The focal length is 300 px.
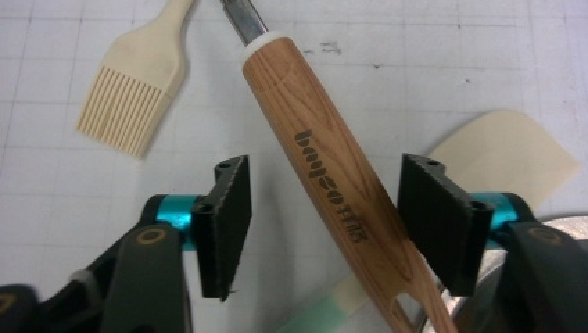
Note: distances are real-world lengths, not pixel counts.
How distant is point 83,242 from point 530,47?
0.200m

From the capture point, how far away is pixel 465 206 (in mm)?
61

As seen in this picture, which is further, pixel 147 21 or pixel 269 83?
pixel 147 21

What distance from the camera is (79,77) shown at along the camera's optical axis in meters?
0.130

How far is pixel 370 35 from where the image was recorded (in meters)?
0.129

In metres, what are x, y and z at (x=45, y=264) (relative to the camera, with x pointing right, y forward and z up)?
(-0.098, 0.118, -0.039)

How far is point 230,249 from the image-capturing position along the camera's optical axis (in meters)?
0.073

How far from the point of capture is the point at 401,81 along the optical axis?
0.125 metres

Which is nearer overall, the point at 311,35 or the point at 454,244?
the point at 454,244

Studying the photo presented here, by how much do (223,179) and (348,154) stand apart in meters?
0.039

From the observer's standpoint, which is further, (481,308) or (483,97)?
(483,97)

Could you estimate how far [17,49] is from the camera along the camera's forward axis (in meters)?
0.132

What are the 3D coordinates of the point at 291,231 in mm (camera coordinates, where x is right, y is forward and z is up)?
(-1, 117, -25)

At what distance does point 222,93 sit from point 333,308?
3.74 inches

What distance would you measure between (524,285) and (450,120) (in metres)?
0.083

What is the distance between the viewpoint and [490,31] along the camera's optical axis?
0.128 m

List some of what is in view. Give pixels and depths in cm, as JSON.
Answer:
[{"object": "cream pastry brush", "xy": [133, 86], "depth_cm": 12.1}]

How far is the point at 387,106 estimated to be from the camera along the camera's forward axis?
4.88 inches
